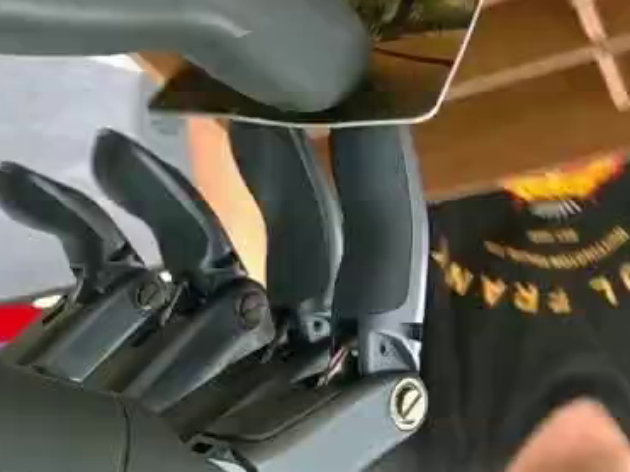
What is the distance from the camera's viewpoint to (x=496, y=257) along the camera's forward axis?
682mm

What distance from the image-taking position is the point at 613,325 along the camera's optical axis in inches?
27.19

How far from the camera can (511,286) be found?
0.68 m

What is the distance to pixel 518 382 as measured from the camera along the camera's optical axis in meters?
0.68

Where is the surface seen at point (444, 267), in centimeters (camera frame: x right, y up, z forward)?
(12.1, -2.9, 67.8)

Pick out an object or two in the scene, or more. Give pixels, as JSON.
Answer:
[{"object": "card", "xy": [382, 16]}]

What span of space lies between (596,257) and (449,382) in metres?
0.19

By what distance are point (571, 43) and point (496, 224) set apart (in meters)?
0.55

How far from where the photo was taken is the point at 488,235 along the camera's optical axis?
68.9cm

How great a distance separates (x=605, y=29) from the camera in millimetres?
156

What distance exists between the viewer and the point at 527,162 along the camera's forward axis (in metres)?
0.20

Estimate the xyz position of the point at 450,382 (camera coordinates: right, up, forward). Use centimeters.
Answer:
(12.8, -13.8, 67.8)

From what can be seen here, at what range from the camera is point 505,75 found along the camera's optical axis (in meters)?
0.17
